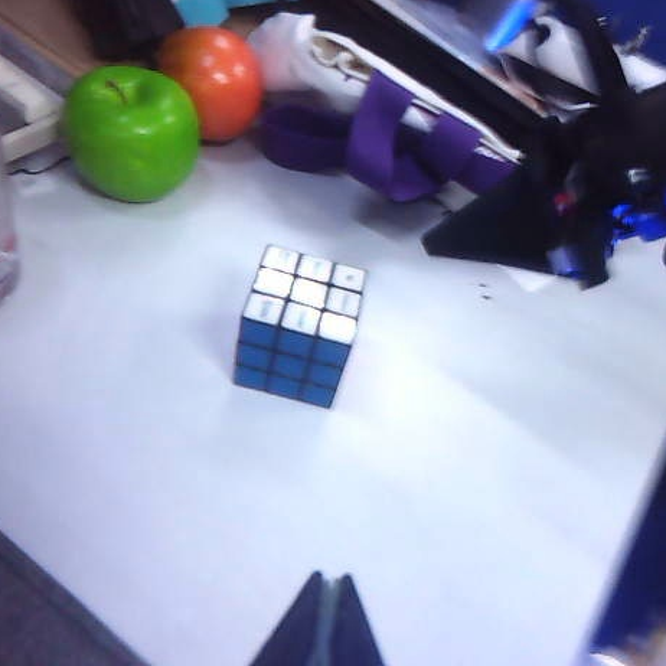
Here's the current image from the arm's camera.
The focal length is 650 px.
the apple at (130,126) left-right offset from the jaws ... left: 14.5 centimeters
the cube at (300,316) lateral side relative to the gripper ... left
the cube at (300,316) approach depth from the fingertips ... 21.7 centimeters
fingertip approach offset of the apple at (130,126) ... 31.8 centimeters
